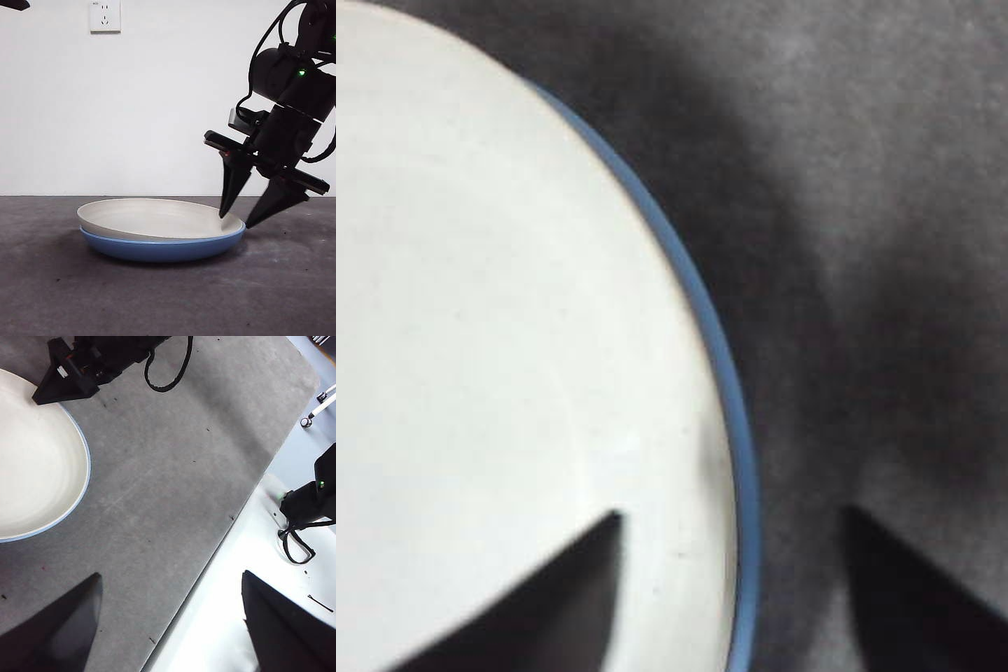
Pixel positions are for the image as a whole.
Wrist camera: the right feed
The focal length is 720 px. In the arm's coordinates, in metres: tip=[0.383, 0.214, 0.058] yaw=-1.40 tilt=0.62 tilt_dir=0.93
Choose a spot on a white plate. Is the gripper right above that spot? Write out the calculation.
White plate: at (413, 376)
Spot straight below the gripper: (735, 531)
Offset right in the picture ≈ -0.086 m
Offset up in the picture ≈ 0.027 m
Picture right, in the arm's axes = (cos(yaw), sin(yaw)) = (cos(-1.40), sin(-1.40)) = (0.170, -0.985)
Picture up, in the arm's axes = (-sin(yaw), cos(yaw)) = (0.985, 0.170)
Move = offset right × picture right + offset up × picture up = -0.086 × (0.170, -0.985) + 0.027 × (0.985, 0.170) = (0.012, 0.089) m
Goal = tip + move = (0.383, 0.214) + (0.012, 0.089) = (0.395, 0.303) m
Length of the move = √(0.012² + 0.089²) = 0.090 m
Lined up (within 0.02 m)? 0.090 ≥ 0.02, so no
